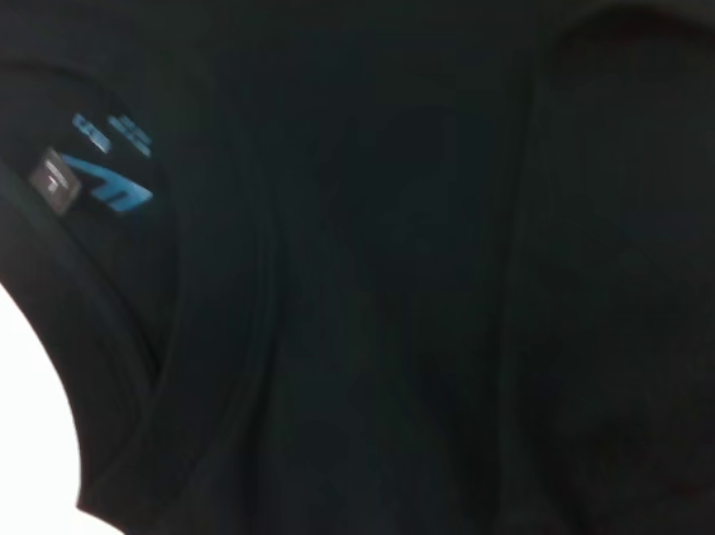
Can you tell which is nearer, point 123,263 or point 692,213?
point 692,213

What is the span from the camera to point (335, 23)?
23.6 cm

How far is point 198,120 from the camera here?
9.57 inches

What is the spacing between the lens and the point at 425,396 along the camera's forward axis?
0.687 ft

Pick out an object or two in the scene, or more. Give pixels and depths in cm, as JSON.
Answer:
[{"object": "label", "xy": [111, 177], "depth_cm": 24.5}]

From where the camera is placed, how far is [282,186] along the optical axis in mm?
231

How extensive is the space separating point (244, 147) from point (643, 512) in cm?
15.2

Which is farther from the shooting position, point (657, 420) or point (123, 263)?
point (123, 263)

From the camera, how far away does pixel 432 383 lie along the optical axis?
21.0 centimetres

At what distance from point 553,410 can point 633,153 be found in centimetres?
7.3

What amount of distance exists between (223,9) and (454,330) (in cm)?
12.7

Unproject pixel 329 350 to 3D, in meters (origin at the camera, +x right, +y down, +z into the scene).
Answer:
(-0.008, 0.024, 0.217)

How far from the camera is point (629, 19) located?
21.5 cm

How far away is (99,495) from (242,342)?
0.196 feet

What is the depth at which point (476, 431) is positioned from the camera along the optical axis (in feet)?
0.672

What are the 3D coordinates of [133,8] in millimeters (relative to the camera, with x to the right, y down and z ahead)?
(-73, -85, 256)

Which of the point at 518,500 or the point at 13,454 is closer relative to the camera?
the point at 518,500

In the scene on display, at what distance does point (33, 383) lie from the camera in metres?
0.238
